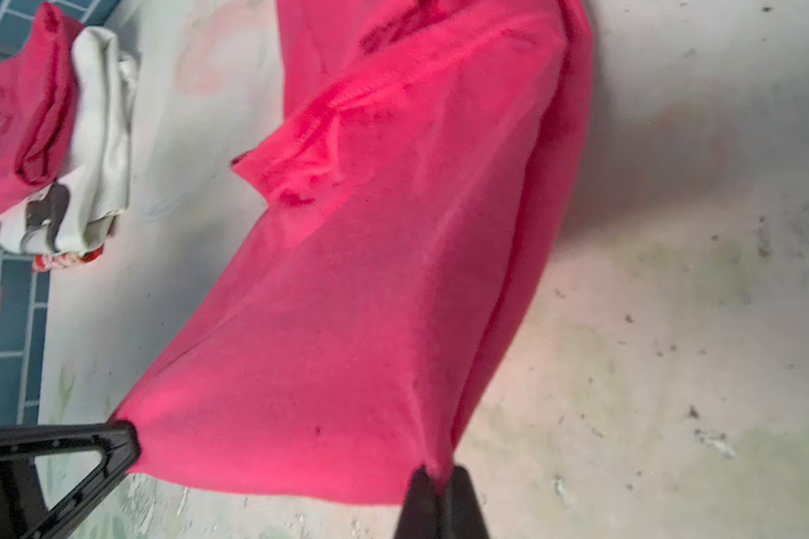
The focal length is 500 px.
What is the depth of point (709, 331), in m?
0.165
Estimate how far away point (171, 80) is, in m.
0.489
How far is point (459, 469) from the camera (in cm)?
9.2
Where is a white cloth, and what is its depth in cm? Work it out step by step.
Pixel: (60, 221)
Edge pixels: (34, 254), (133, 58)
Apparent span = √((133 - 34)² + (254 - 58)²) = 220 px
Actual span ≈ 22.2 cm
Distance = focal length · actual span / apparent span = 500 · 22.2 / 220 = 50.5 cm
